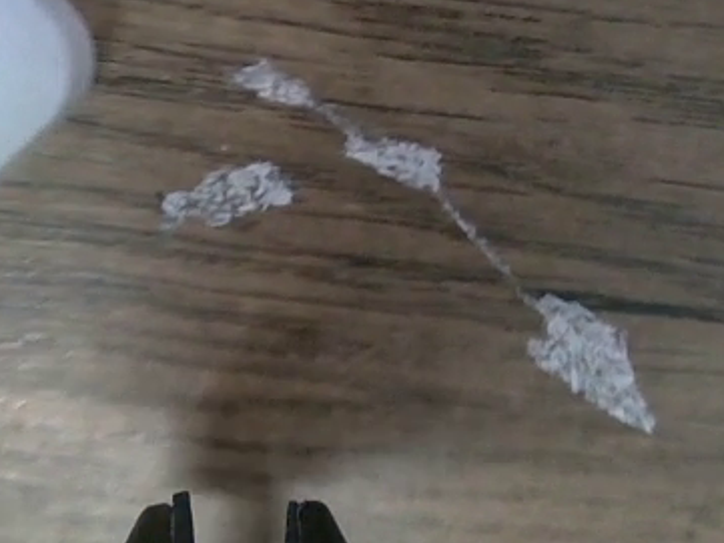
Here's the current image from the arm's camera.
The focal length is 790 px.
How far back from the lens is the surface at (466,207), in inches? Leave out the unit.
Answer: 3.7
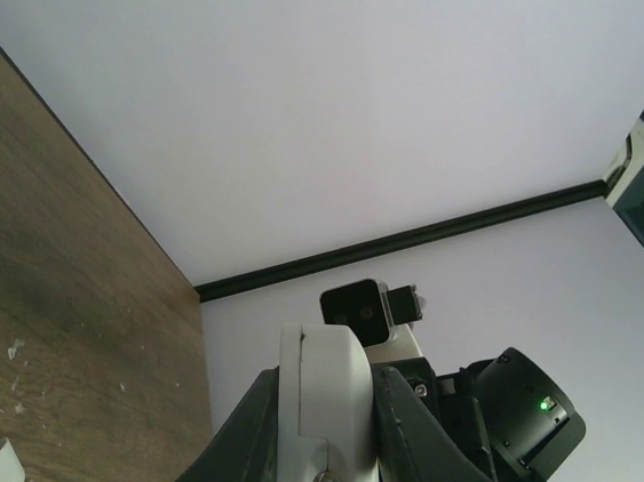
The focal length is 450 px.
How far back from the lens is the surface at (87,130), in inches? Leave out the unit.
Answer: 22.9
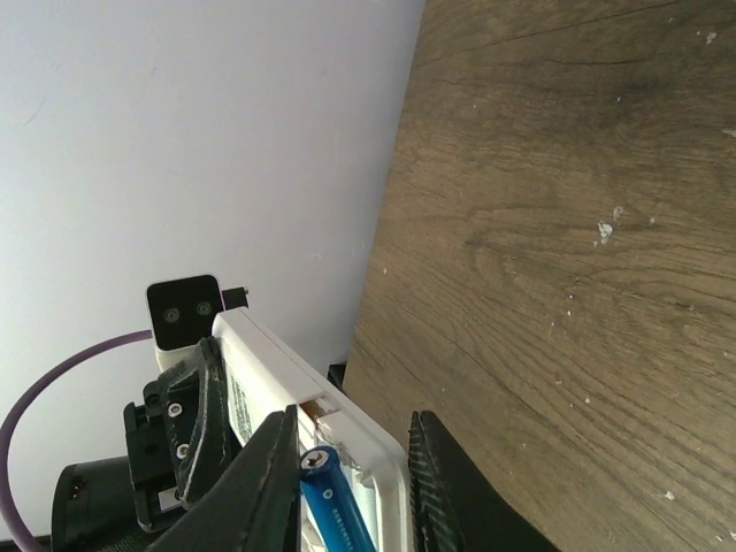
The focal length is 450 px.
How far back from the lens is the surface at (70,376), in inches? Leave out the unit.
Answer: 23.7
